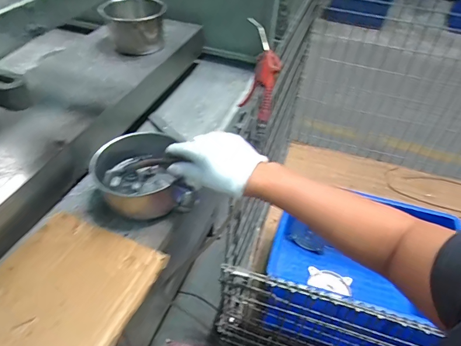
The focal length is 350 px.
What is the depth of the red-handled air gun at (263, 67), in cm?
69.9
